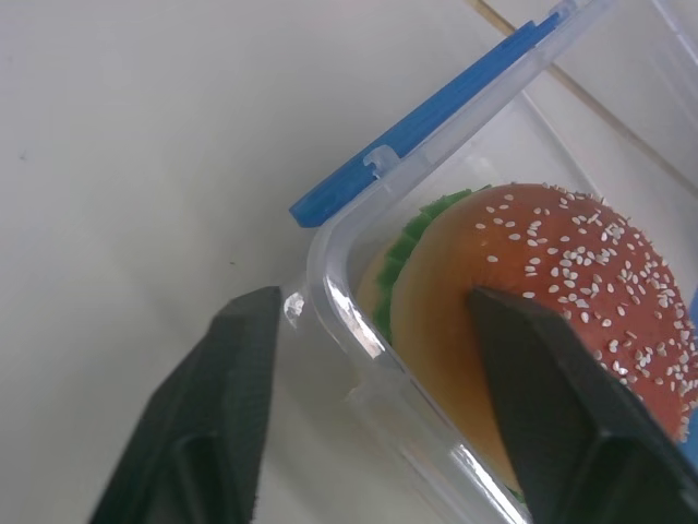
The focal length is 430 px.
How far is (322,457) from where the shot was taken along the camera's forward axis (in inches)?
4.63

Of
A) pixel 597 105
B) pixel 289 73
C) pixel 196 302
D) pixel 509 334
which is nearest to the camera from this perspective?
pixel 509 334

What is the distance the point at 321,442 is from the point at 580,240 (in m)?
0.088

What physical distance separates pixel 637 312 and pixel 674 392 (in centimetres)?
2.4

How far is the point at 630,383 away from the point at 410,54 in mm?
145

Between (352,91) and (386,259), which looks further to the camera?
(352,91)

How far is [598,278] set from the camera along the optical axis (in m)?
0.107

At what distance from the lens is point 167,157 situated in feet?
0.415

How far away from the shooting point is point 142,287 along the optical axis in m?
0.115

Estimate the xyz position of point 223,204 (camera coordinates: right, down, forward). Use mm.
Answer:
(-38, -18, 129)

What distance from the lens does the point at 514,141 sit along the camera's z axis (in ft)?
0.682

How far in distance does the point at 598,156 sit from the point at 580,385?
213mm

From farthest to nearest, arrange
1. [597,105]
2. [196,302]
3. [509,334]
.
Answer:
[597,105] > [196,302] > [509,334]

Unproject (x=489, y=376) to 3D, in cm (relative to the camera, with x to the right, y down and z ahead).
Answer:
(3.2, 2.5, 9.7)

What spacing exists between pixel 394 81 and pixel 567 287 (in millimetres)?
108

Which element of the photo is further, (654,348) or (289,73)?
(289,73)

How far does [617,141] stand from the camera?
0.805 feet

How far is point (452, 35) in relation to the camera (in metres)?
0.189

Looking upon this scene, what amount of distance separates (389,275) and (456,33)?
5.16 inches

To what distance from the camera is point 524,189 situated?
122 millimetres

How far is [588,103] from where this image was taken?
23.9 cm

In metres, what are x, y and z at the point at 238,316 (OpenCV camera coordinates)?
(-0.021, 0.010, 0.081)
